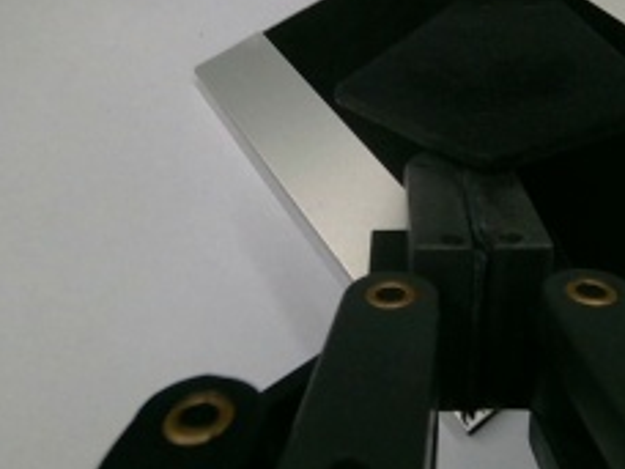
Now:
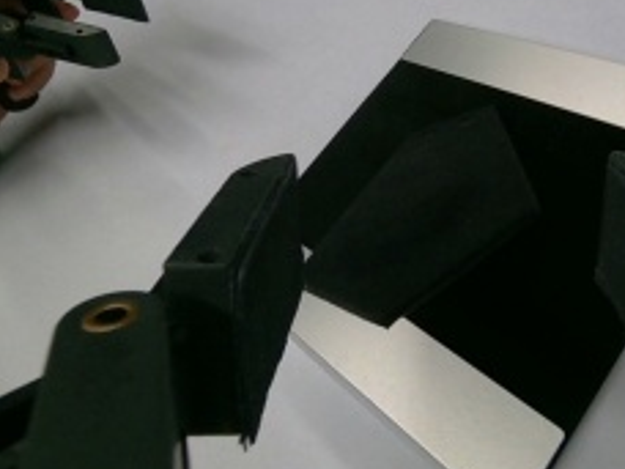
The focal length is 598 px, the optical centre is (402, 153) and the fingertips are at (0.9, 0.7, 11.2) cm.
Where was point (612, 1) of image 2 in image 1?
out of view
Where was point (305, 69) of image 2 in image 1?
out of view
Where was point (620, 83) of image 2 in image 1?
out of view
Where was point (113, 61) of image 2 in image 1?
out of view
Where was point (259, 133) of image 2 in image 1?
out of view
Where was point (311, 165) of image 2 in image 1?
out of view
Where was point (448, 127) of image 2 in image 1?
[509, 5]
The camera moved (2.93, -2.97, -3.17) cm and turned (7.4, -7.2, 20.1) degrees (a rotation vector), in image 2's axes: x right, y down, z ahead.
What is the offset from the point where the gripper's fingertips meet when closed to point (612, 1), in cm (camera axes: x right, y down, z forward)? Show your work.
In image 1: out of view, so can't triangulate
Depth ~ 26.5 cm
Right of the camera = (x - centre x) * depth / focal length = (612 - 402) * 26.5 / 598 = 9.3 cm
Down from the camera = (y - centre y) * depth / focal length = (1 - 153) * 26.5 / 598 = -6.7 cm
From the fingertips = (right, down, depth) - fingertips = (9.3, -6.7, 26.5) - (0.9, 0.7, 11.2) = (8.4, -7.4, 15.3) cm
Between the fingers? no
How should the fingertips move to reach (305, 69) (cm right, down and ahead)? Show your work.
In image 1: out of view, so can't triangulate
Depth ~ 33.1 cm
Right of the camera = (x - centre x) * depth / focal length = (305 - 402) * 33.1 / 598 = -5.4 cm
Down from the camera = (y - centre y) * depth / focal length = (69 - 153) * 33.1 / 598 = -4.6 cm
From the fingertips = (right, down, depth) - fingertips = (-5.4, -4.6, 33.1) - (0.9, 0.7, 11.2) = (-6.3, -5.3, 21.9) cm
Between the fingers? no
